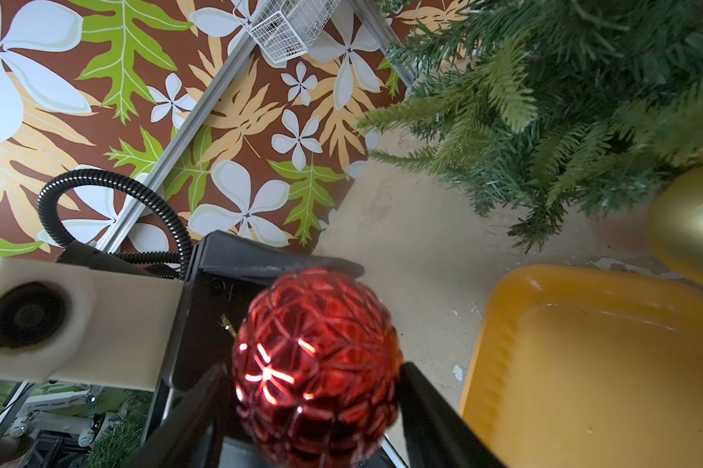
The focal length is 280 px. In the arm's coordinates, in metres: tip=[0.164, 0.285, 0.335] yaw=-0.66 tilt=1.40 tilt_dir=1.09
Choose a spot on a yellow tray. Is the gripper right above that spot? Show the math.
Yellow tray: pixel (585, 390)
Where the gripper would land: (313, 378)
Gap right in the picture: about 0.050 m
Gap up in the picture: about 0.065 m (measured parallel to the ground, though from here the point appears below the landing spot)
Picture right, in the arm's axes = (cos(yaw), sin(yaw)) = (cos(-0.66), sin(-0.66)) = (0.790, -0.613)
Picture up, in the arm's axes = (-sin(yaw), cos(yaw)) = (0.613, 0.790)
Move = gap right * picture right + gap up * picture up = 0.050 * (0.790, -0.613) + 0.065 * (0.613, 0.790) = (0.079, 0.021) m
New position = tip + move = (0.164, 0.285) + (0.079, 0.021) = (0.243, 0.306) m
Distance to move = sqrt(0.079^2 + 0.021^2) = 0.082 m
Lined up (within 0.02 m)? 0.082 >= 0.02, so no
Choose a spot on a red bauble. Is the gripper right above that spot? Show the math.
Red bauble: pixel (317, 352)
Where the gripper would land: (313, 378)
Gap right in the picture: about 0.020 m
Gap up in the picture: about -0.005 m (measured parallel to the ground, though from here the point appears above the landing spot)
Picture right, in the arm's axes = (cos(yaw), sin(yaw)) = (cos(-0.66), sin(-0.66)) = (0.790, -0.613)
Picture up, in the arm's axes = (-sin(yaw), cos(yaw)) = (0.613, 0.790)
Move = gap right * picture right + gap up * picture up = 0.020 * (0.790, -0.613) + (-0.005) * (0.613, 0.790) = (0.013, -0.016) m
New position = tip + move = (0.164, 0.285) + (0.013, -0.016) = (0.177, 0.269) m
Distance to move = sqrt(0.013^2 + (-0.016)^2) = 0.021 m
Lined up (within 0.02 m)? 0.021 >= 0.02, so no
